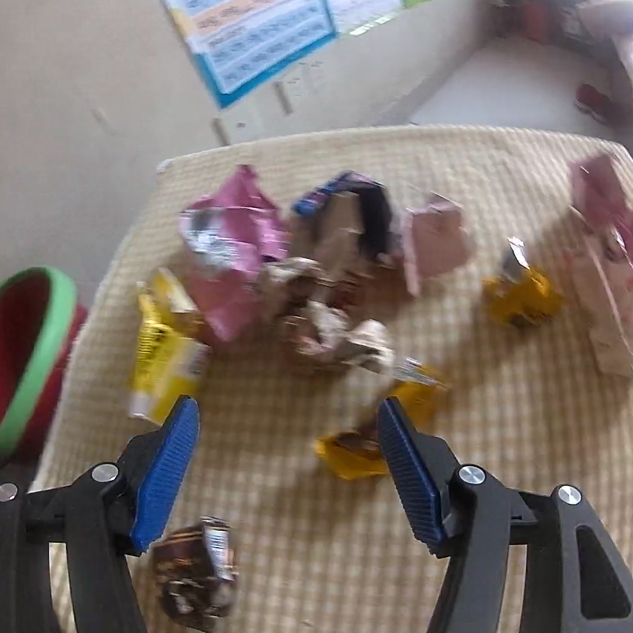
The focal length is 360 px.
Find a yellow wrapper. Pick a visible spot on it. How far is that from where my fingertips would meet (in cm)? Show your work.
Where the fingertips would meet: pixel (289, 414), depth ≈ 12.9 cm
Yellow wrapper: pixel (170, 362), depth ≈ 20.0 cm
Ahead = object depth - fingertip depth = 20.0 - 12.9 = 7.1 cm
Right of the fingertips ≈ -6.8 cm
Down from the fingertips ≈ -0.9 cm
Distance = √(ahead² + right² + down²) = √(7.1² + (-6.8)² + (-0.9)²) = 9.9 cm
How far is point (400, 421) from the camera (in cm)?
9.6
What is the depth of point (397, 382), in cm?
19.7
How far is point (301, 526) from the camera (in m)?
0.173
